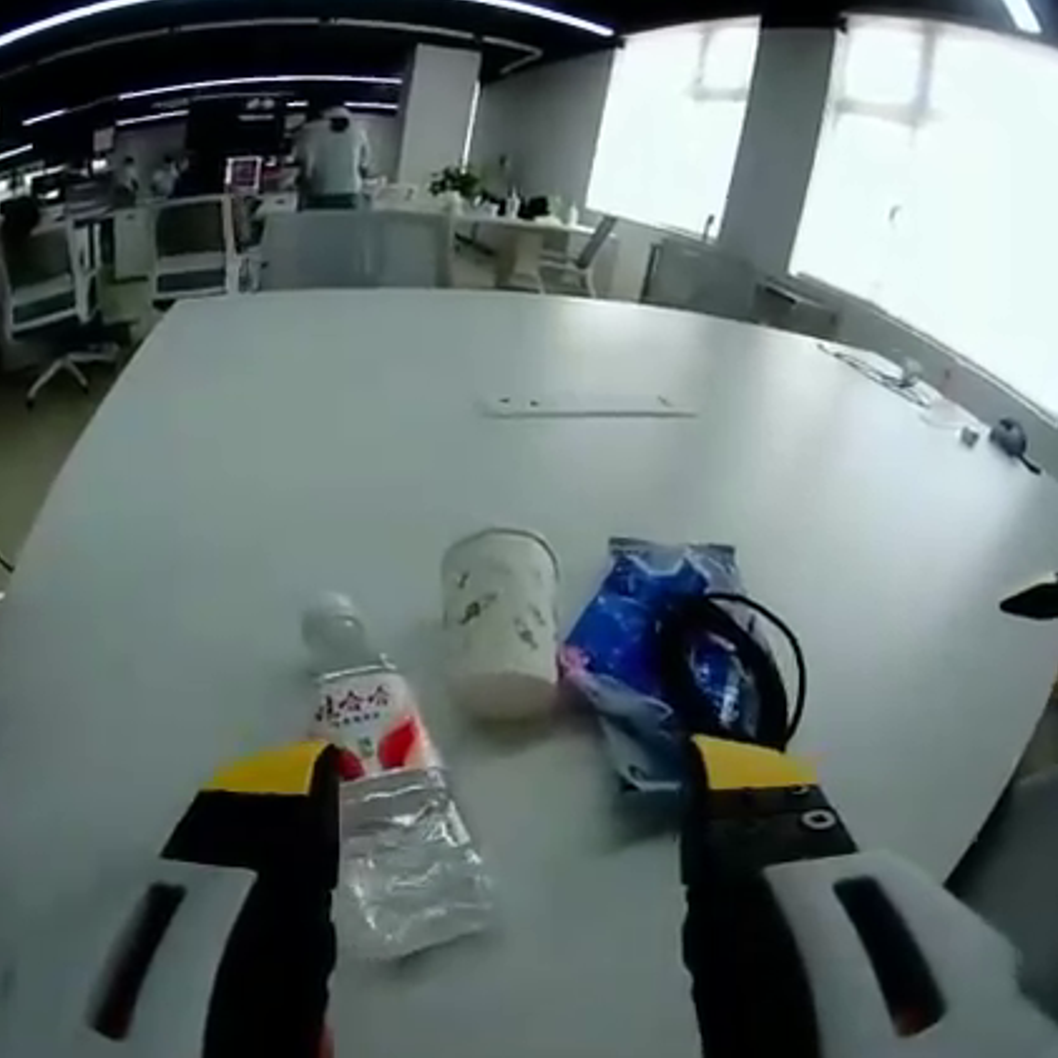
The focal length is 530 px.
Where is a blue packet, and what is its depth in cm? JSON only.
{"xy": [659, 659], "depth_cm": 25.3}
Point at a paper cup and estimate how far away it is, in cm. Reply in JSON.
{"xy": [501, 621], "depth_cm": 24.2}
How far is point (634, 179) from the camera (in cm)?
363.9
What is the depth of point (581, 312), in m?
1.038
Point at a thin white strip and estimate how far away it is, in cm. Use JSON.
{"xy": [584, 408], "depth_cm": 60.8}
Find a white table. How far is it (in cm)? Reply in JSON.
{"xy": [446, 471], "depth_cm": 45.2}
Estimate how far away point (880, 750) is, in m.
0.262
